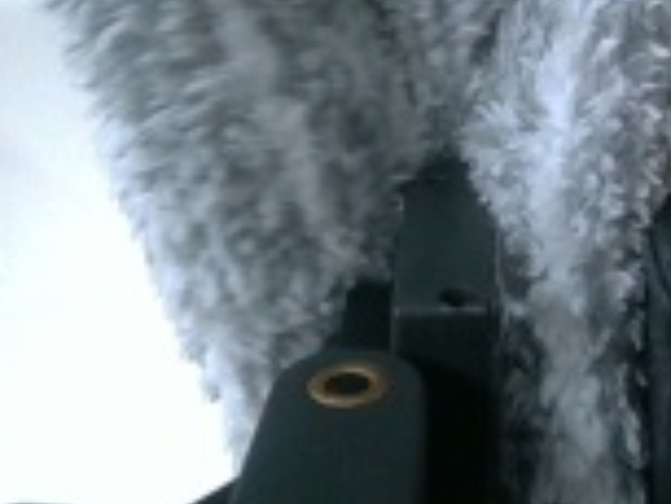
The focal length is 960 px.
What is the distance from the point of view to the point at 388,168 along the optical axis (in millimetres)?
91

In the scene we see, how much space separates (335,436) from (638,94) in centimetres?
4.1

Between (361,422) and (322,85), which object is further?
(322,85)

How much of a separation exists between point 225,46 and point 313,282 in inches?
0.90

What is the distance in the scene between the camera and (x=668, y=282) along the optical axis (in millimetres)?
76

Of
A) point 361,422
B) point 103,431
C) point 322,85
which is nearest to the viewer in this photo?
point 361,422

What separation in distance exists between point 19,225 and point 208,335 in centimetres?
26.8

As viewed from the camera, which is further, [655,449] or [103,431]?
[103,431]

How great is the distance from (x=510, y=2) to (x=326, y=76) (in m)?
0.019

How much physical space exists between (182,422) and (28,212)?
8.9 cm

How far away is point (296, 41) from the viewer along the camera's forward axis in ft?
0.287

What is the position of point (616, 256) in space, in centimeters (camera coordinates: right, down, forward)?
(2.5, 0.0, 8.2)

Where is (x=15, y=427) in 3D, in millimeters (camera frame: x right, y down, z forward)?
(-113, 62, 362)

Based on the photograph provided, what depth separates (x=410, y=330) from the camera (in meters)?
0.075

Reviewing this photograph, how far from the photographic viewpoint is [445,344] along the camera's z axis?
75mm

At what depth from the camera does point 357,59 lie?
0.295 ft

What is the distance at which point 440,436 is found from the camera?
0.077 m

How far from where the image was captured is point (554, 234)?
8.4 centimetres

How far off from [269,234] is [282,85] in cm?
1.4

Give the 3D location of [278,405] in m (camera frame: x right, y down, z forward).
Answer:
(-0.004, 0.011, 0.071)

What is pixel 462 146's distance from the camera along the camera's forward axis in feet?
0.302

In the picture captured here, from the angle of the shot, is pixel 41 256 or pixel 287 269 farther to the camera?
pixel 41 256

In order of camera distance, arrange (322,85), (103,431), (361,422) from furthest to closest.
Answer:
(103,431) → (322,85) → (361,422)
